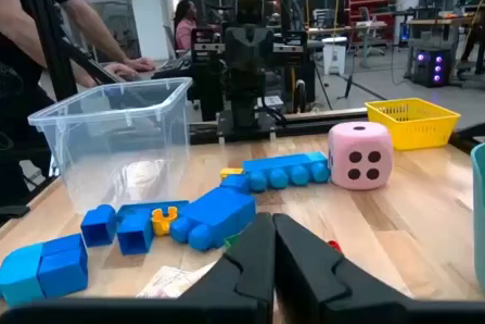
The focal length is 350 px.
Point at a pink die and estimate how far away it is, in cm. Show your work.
Pixel: (361, 149)
Edges: (361, 122), (361, 189)
Size in pixels = 189 - 122 = 67 px
True size ≈ 9.6 cm
Distance from the camera = focal length * true size / size in pixels = 350 * 9.6 / 67 = 50.1 cm
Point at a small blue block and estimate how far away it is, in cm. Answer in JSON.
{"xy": [62, 274], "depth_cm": 34.5}
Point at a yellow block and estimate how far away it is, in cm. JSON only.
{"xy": [161, 221], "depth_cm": 43.2}
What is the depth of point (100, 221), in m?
0.426
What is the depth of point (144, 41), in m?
4.981
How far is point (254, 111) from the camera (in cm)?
74.5
